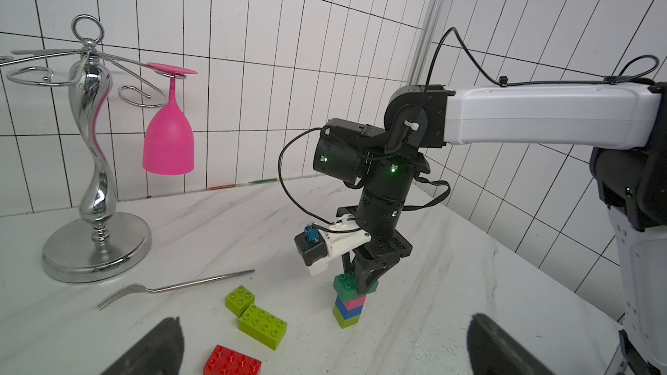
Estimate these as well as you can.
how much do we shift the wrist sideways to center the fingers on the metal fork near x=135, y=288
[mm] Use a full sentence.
Centering the tool tip on the metal fork near x=135, y=288 calls for a sideways translation of 274 mm to the left.
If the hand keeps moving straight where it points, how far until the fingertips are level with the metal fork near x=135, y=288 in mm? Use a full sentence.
For the fingertips to be even with the metal fork near x=135, y=288, the arm must advance 242 mm.
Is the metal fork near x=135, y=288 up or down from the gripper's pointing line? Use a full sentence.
In gripper coordinates, the vertical direction toward the metal fork near x=135, y=288 is down.
